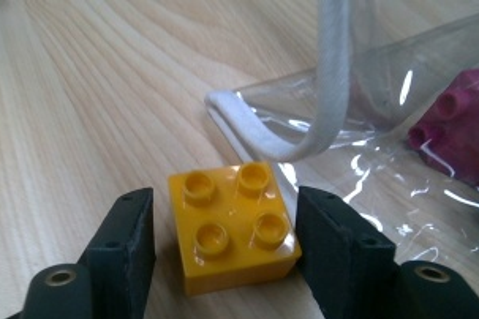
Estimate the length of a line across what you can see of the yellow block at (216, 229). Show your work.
Physical span: about 2.9 cm
Edges: (178, 235), (289, 218)
Span in the image = sqrt((289 - 178)^2 + (235 - 218)^2) = 112 px
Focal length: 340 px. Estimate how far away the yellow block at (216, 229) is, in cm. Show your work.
Depth = focal length * physical span / span in the image = 340 * 2.9 / 112 = 8.8 cm
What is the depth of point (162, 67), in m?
0.154
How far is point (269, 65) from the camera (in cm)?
15.7
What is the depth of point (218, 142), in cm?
13.2
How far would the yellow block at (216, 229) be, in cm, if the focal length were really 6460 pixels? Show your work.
Depth = focal length * physical span / span in the image = 6460 * 2.9 / 112 = 167.3 cm
